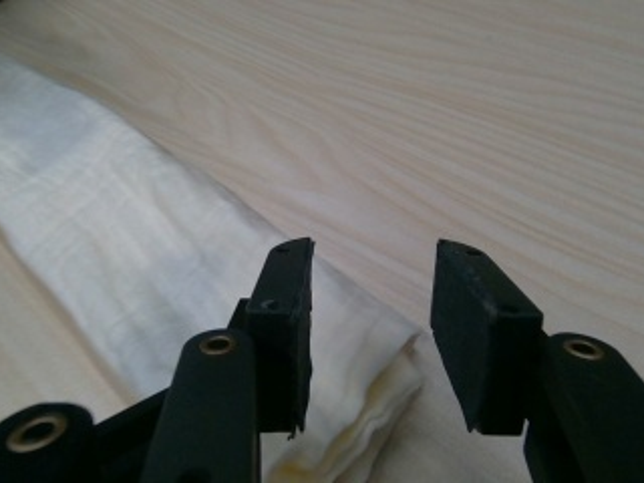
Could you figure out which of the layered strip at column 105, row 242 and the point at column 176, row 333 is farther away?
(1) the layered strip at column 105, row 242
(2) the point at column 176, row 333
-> 1
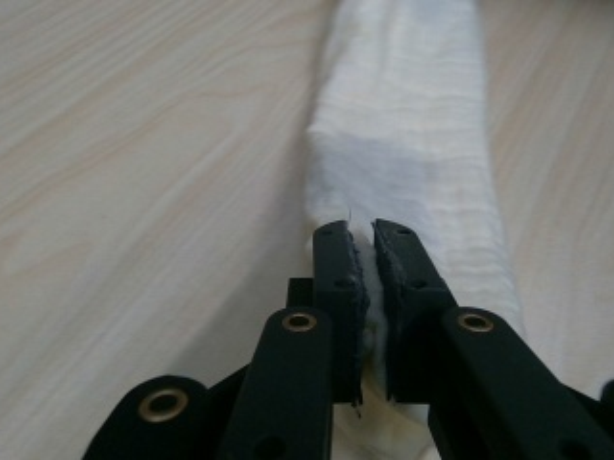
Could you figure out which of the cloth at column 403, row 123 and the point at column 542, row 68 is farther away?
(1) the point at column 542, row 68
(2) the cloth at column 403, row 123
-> 1
